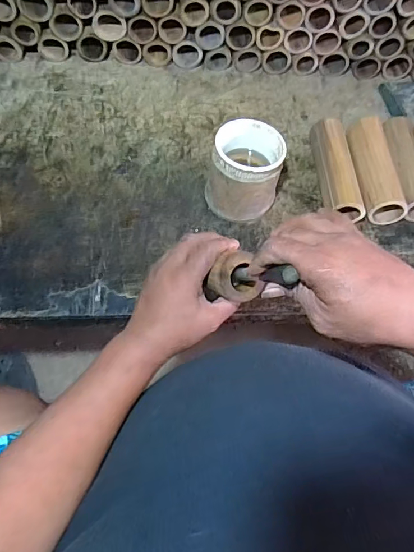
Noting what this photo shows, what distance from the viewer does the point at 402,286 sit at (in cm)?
31.0

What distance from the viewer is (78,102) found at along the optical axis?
76.0cm

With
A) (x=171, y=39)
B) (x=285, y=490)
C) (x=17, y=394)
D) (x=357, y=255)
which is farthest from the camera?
(x=171, y=39)

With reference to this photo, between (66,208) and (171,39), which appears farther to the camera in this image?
(171,39)

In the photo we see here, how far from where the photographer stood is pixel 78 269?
2.026 feet

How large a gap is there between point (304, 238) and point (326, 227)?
0.03m

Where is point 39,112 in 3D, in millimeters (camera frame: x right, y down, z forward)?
(-288, -284, 742)

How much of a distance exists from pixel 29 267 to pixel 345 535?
50.1 cm

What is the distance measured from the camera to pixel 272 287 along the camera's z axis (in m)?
0.36

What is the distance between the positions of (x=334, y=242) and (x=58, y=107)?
617mm

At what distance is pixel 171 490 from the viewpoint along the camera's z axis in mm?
304

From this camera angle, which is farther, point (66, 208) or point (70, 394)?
point (66, 208)

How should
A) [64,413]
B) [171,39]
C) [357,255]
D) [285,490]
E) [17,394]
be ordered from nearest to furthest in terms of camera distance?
[285,490], [357,255], [64,413], [17,394], [171,39]

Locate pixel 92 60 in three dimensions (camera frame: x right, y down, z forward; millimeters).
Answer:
(-218, -412, 807)

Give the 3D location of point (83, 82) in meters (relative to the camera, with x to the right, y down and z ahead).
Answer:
(-0.226, -0.356, 0.781)

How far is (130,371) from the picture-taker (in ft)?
1.41

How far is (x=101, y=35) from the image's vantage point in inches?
30.16

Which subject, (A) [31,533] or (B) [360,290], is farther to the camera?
(A) [31,533]

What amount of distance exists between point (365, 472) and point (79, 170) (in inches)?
22.68

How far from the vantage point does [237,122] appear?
60.7cm

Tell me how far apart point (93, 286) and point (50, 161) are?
237 mm

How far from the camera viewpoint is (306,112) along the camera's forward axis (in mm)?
791

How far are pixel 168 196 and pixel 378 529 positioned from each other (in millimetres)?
516
